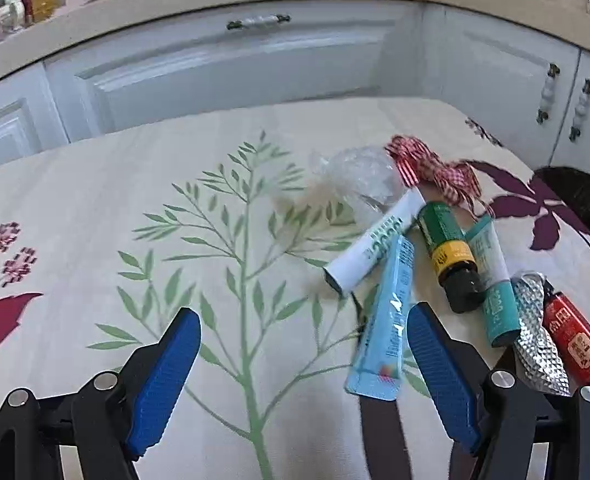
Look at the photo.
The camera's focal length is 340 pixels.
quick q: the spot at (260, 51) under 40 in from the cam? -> Yes.
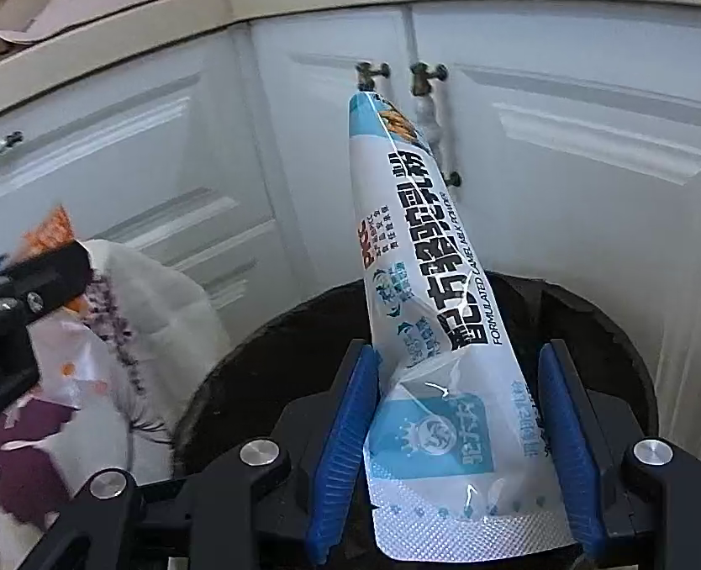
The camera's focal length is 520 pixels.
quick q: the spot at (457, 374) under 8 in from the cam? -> Yes.
